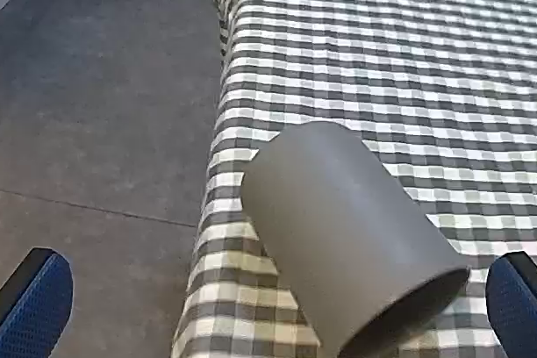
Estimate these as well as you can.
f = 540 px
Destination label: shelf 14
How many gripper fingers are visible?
Two gripper fingers are visible.
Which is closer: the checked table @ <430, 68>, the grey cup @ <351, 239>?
the grey cup
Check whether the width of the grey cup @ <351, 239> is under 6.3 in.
yes
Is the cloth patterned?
Yes, it is.
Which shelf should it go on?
Shelf 14.
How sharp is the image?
The image is a little soft and grainy, but the main shapes are clear.
